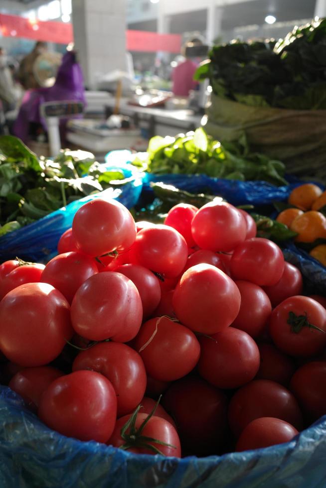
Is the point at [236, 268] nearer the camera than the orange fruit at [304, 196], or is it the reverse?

The point at [236, 268]

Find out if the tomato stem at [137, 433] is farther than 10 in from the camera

Yes

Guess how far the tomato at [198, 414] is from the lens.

About 20.4 in

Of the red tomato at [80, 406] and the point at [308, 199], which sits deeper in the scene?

The point at [308, 199]

